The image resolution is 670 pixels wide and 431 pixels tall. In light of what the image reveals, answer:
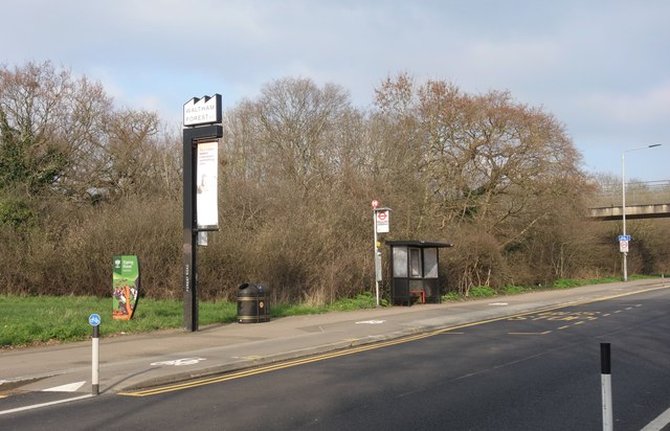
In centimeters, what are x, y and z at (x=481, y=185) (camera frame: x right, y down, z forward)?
(809, -165, 3441)

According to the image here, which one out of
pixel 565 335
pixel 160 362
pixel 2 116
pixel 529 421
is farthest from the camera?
pixel 2 116

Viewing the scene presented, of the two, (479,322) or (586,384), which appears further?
(479,322)

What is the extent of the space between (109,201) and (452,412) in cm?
2915

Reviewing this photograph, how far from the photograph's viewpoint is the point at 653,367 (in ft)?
32.1

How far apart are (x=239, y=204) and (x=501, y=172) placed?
15684 millimetres

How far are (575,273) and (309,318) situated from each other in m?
31.7

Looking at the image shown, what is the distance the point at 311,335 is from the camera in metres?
14.4

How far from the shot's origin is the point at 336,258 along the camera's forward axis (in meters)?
23.8

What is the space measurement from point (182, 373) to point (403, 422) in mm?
4262

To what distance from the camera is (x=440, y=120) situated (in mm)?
33812

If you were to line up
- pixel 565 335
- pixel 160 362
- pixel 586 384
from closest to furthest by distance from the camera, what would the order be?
pixel 586 384, pixel 160 362, pixel 565 335

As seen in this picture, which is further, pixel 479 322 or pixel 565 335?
pixel 479 322

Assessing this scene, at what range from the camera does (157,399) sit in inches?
320

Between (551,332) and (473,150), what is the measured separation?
20.1 metres

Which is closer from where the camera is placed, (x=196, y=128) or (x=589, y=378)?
(x=589, y=378)

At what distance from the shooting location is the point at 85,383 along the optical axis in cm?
905

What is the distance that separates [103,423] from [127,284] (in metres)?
9.72

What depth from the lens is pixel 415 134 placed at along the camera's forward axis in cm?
3341

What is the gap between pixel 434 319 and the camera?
1797 centimetres

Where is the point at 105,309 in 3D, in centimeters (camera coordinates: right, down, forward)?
(-676, 276, 1828)

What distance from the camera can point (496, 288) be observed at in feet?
104

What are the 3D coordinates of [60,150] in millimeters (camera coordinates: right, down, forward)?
(-14981, -3567, 33875)
